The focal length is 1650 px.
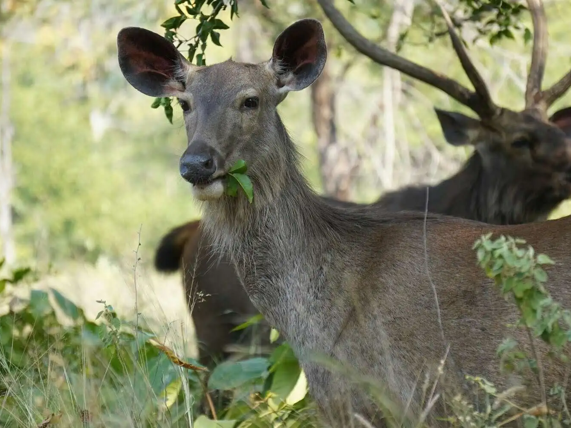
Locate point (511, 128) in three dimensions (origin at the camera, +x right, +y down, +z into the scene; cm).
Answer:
(190, -72, 1386)

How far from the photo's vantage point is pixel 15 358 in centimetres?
1090

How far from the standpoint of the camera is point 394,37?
24.1m

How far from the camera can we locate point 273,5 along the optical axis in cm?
2709

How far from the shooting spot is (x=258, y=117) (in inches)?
376

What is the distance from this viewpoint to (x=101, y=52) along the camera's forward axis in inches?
1479

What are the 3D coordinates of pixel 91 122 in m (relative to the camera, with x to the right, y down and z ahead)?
(-7.31, -3.44, 62.00)

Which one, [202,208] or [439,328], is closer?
[439,328]

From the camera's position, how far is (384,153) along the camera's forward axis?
32407mm

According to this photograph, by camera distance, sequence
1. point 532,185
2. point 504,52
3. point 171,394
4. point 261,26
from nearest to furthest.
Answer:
point 171,394 → point 532,185 → point 504,52 → point 261,26

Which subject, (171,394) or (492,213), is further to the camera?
(492,213)

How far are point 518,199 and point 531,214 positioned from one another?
18cm

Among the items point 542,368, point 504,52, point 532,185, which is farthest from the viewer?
point 504,52

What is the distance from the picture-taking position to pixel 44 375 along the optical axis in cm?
1010

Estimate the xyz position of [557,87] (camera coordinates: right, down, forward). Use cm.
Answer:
(226, -106, 1374)

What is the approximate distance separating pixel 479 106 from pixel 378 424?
6438mm

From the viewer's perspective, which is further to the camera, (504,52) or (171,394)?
(504,52)

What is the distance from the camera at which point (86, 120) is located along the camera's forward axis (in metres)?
57.7

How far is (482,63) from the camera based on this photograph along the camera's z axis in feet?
83.9

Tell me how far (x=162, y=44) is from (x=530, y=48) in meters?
18.8

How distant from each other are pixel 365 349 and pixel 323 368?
0.84 feet

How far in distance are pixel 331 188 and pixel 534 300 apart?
72.7 feet

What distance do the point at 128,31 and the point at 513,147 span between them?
4576 millimetres
